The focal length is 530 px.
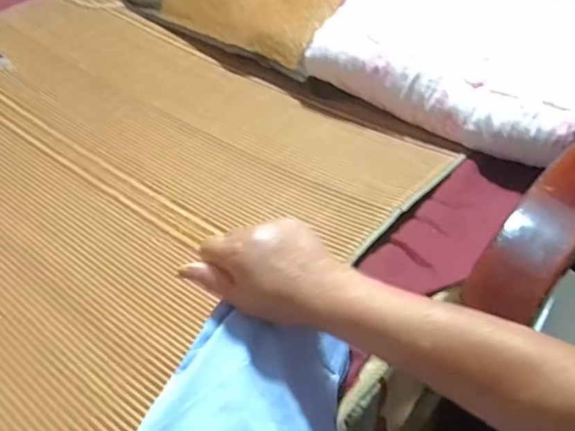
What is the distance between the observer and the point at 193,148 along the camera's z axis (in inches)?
32.57

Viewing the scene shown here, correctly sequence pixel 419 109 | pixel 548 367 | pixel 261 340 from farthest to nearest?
1. pixel 419 109
2. pixel 261 340
3. pixel 548 367

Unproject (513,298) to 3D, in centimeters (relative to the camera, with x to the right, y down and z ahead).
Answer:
(20.5, 7.5, 45.5)

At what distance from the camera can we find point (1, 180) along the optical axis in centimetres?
80.0

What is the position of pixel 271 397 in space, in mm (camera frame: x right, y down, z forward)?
(-12, 145, 414)

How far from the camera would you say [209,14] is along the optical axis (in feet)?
3.47

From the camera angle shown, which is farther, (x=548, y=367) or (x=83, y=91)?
(x=83, y=91)

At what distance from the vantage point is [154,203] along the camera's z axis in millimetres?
751

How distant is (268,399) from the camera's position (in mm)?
412

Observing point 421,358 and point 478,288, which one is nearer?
point 421,358

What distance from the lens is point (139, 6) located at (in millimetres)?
1175

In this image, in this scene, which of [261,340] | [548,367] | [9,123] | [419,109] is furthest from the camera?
[9,123]

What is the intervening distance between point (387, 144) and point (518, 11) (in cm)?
31.5

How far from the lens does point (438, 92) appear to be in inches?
28.88

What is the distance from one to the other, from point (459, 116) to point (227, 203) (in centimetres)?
34.0

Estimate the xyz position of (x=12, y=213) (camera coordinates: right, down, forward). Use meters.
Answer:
(-0.365, -0.001, 0.754)

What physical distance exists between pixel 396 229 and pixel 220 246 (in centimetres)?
27.9

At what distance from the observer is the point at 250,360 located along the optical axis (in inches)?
16.57

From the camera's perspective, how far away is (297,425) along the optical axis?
1.358 feet

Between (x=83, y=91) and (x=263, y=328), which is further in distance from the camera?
(x=83, y=91)

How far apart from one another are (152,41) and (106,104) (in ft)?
0.77

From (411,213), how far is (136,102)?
1.725 feet

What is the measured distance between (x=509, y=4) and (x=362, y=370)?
2.111ft
